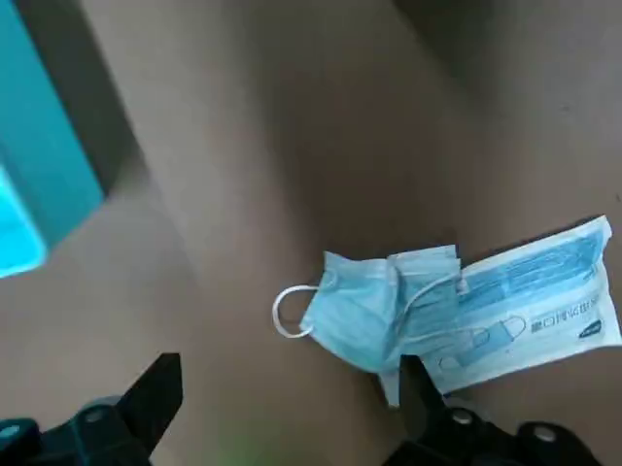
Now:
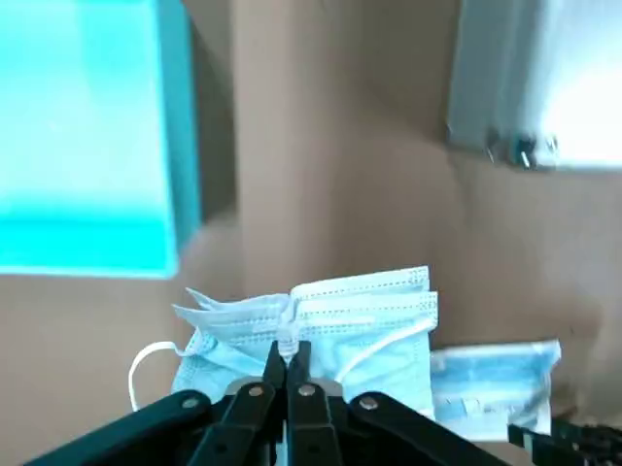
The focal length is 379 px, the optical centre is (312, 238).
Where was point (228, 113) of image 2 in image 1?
[78, 26]
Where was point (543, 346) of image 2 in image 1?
[588, 228]
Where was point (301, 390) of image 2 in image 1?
on the gripper
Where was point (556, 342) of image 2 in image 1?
[603, 220]
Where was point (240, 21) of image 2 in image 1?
out of view
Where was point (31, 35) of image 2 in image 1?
out of view
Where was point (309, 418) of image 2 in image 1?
on the gripper
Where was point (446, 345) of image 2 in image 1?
[465, 261]
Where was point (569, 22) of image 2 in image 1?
out of view
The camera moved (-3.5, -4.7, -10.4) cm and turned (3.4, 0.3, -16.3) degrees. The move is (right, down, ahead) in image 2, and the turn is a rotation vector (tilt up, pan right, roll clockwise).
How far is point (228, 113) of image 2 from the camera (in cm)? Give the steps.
In image 1: (78, 26)
Lens distortion: small
Corrected for the turn = (78, 26) rotated by (-3.4, -0.3, 16.3) degrees = (147, -1)
Disparity in y = -1 - 113 = -114 px
Pixels from centre = -1 - 238 = -239 px
Depth = (focal length × move down - pixels from centre × move ahead) / disparity = (379 × (-4.7) - (-239) × (-10.4)) / (-114) = (-1781.3 - 2485.6) / (-114) = -4266.9 / (-114) = 37.4 cm
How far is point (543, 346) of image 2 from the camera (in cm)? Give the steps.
In image 1: (588, 228)
Lens distortion: small
Corrected for the turn = (588, 228) rotated by (-3.4, -0.3, 16.3) degrees = (575, 328)
Disparity in x = 575 - 543 = 32 px
Pixels from centre = 575 - 312 = 263 px
Depth = (focal length × move right - pixels from centre × move ahead) / disparity = (379 × (-3.5) - 263 × (-10.4)) / 32 = (-1326.5 - (-2735.2)) / 32 = 1408.7 / 32 = 44.0 cm
